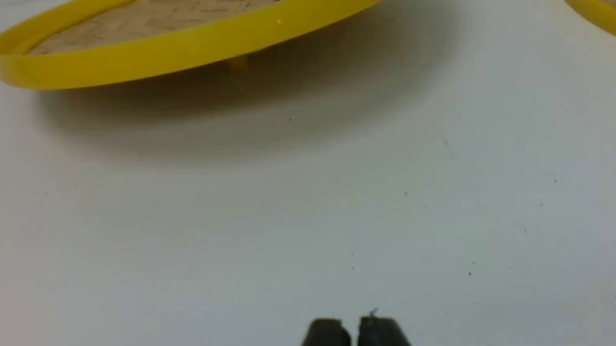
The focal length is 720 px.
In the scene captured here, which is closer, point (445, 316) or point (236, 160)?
point (445, 316)

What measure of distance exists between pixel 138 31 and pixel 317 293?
24.9 centimetres

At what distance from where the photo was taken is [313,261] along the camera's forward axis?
12.44 inches

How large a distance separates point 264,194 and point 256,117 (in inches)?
2.70

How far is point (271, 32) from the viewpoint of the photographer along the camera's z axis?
31.8 cm

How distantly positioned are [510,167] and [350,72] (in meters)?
0.13

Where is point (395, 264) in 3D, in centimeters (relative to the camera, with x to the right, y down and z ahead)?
(3.8, 4.0, 30.7)

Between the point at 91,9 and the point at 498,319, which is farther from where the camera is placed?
the point at 91,9

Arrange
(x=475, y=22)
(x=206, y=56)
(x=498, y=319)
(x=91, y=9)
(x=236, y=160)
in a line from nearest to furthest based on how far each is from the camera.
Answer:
1. (x=498, y=319)
2. (x=206, y=56)
3. (x=236, y=160)
4. (x=475, y=22)
5. (x=91, y=9)

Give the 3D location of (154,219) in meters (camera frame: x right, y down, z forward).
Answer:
(-0.075, 0.023, 0.354)

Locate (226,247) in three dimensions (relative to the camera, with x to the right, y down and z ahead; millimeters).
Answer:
(-37, 34, 331)

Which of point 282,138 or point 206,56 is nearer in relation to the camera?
point 206,56

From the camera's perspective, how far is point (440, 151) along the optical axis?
0.36 m

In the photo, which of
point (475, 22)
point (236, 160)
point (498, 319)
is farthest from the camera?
point (475, 22)

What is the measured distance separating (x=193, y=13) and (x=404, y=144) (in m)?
0.20

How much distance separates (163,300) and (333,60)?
0.645ft

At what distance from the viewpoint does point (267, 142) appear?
1.272 ft

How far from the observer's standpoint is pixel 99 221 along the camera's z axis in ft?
1.18

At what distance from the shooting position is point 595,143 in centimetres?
34.9

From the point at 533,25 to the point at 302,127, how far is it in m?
0.16

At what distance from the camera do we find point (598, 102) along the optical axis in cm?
37.3

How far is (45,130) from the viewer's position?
1.415 feet

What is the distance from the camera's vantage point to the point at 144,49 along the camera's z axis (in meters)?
0.31
